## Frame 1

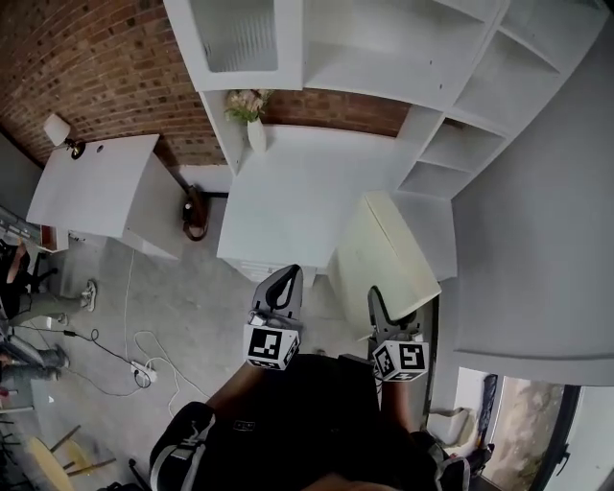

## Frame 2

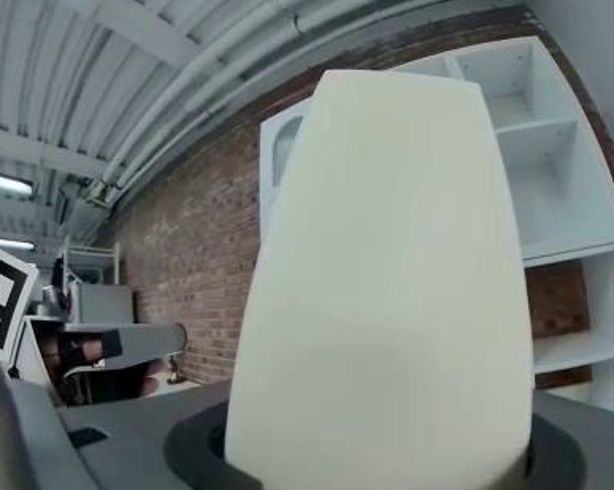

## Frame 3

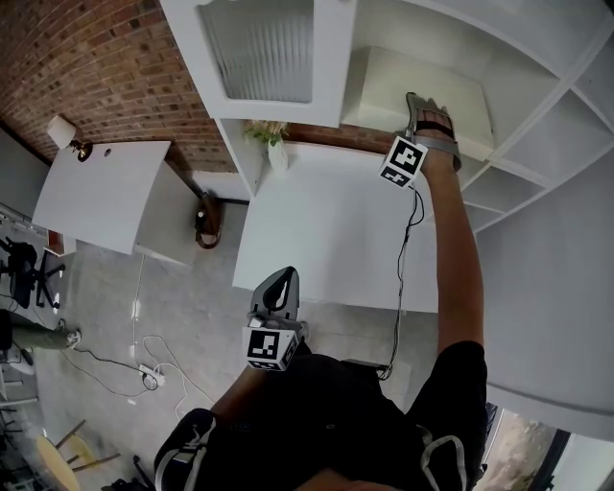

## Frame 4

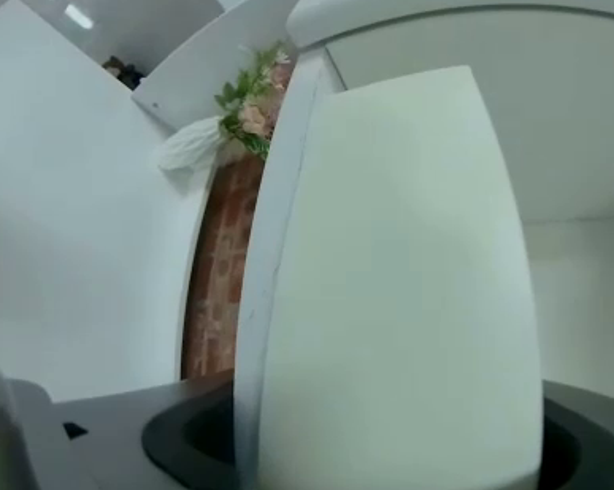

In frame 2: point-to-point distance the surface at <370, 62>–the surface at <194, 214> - 149.8 cm.
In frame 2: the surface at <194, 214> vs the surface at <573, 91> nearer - The surface at <573, 91>.
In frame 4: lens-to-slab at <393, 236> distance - 6.0 cm.
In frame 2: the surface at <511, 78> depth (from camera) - 53.8 cm.
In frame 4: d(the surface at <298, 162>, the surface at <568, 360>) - 30.4 cm.
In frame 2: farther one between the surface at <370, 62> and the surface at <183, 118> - The surface at <183, 118>.
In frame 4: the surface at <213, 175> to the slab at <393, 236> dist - 60.2 cm.
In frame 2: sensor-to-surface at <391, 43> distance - 103.4 cm.
